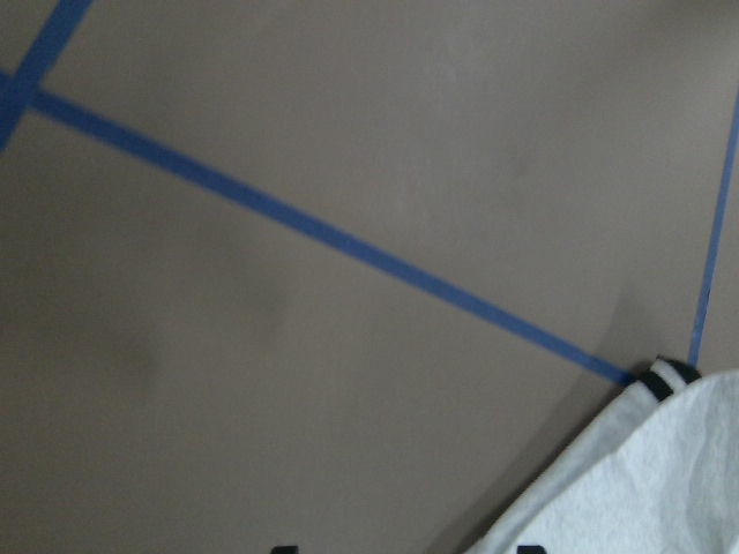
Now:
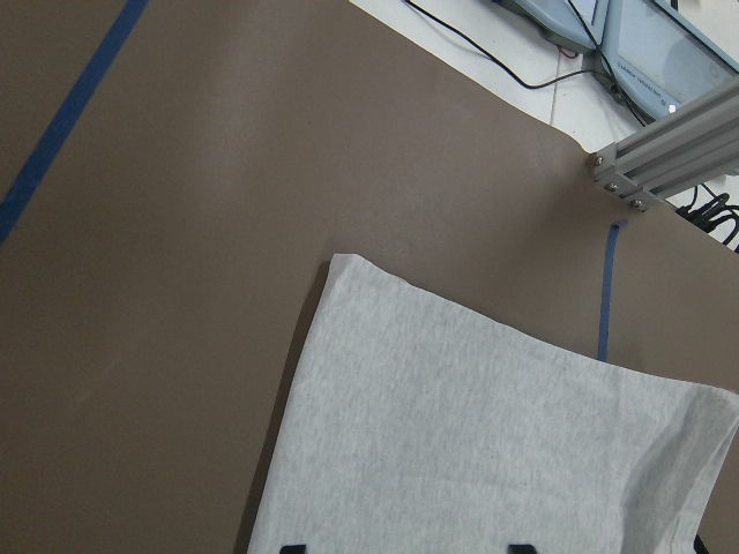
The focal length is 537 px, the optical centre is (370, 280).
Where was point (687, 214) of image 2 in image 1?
out of view
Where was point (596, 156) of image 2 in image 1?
out of view
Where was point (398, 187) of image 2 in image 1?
out of view
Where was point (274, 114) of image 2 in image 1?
out of view
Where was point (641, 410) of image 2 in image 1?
out of view
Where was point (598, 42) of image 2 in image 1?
out of view
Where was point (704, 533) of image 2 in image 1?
out of view
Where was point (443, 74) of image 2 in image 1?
out of view
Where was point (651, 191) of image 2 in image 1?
out of view
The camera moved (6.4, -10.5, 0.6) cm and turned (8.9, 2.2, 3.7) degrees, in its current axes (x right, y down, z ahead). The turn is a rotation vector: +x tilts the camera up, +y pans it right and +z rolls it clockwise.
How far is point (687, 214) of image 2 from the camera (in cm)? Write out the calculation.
Same point in image 1: out of view, so can't triangulate
Depth ≈ 64.7 cm
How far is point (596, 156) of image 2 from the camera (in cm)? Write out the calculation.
Same point in image 1: out of view, so can't triangulate
Depth ≈ 47.3 cm
